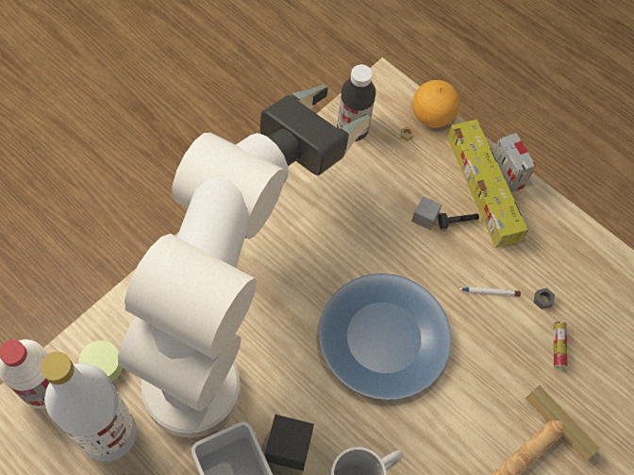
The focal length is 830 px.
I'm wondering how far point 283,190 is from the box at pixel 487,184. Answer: 30.8 cm.
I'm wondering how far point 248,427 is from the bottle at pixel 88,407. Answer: 22.0 cm.
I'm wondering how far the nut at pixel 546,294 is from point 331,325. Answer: 31.9 cm.
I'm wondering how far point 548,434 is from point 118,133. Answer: 155.8 cm.
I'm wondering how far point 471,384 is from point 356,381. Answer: 16.2 cm.
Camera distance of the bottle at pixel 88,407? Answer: 90.0 cm.
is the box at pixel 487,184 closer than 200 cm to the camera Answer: Yes.
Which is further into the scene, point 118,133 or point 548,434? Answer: Point 118,133.
